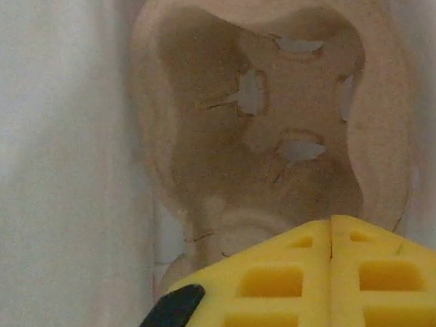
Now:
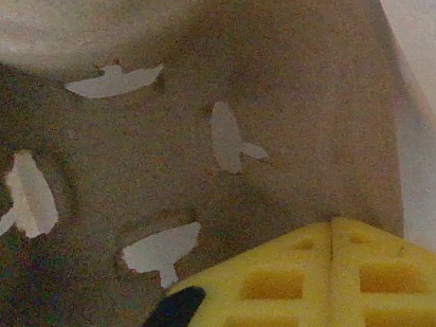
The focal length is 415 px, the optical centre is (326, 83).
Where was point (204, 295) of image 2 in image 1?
on the gripper
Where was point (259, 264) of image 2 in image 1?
on the gripper
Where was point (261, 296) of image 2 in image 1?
on the gripper
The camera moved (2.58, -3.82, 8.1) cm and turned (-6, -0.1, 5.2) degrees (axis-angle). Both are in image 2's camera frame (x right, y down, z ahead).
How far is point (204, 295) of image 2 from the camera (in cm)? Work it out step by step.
In image 1: it moves with the camera, so can't triangulate
Estimated depth ≈ 6.1 cm
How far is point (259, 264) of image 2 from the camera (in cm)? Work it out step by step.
In image 1: it moves with the camera, so can't triangulate
Estimated depth ≈ 7.1 cm
